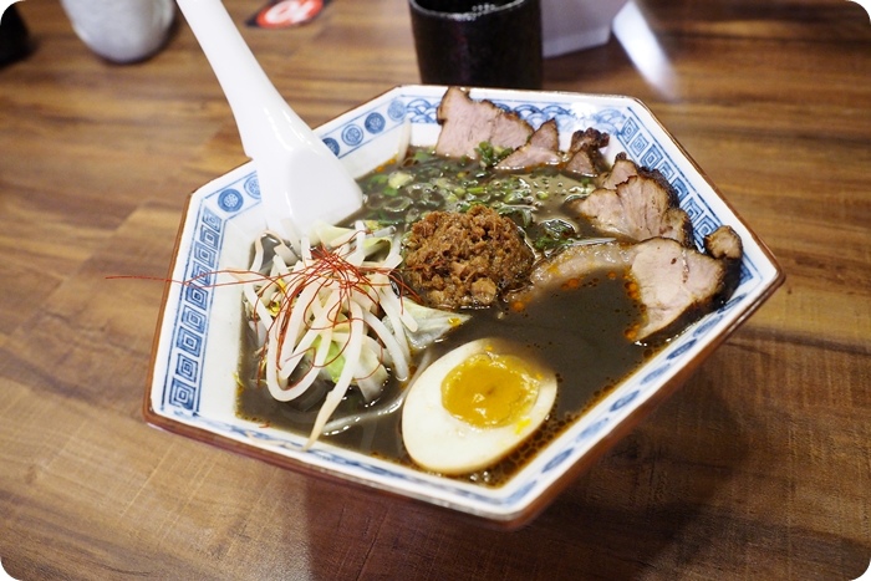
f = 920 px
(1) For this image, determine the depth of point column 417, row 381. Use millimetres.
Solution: 317 millimetres.
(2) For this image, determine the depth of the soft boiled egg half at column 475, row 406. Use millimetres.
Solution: 302 millimetres.
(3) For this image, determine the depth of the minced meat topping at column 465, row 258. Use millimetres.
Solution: 347 millimetres.
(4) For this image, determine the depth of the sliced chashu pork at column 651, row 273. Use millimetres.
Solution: 326 millimetres.
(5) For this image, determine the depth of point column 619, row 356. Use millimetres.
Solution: 312 millimetres.
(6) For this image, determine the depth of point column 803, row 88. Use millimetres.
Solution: 451 millimetres.
